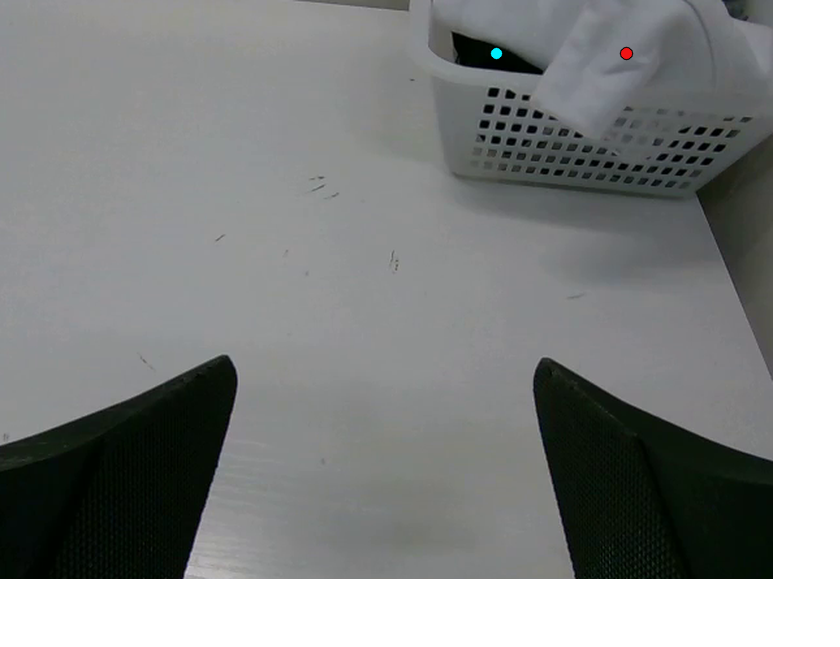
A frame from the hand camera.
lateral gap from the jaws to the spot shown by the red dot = 4.2 in right
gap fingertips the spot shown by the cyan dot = 11.9 in
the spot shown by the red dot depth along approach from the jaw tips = 6.1 in
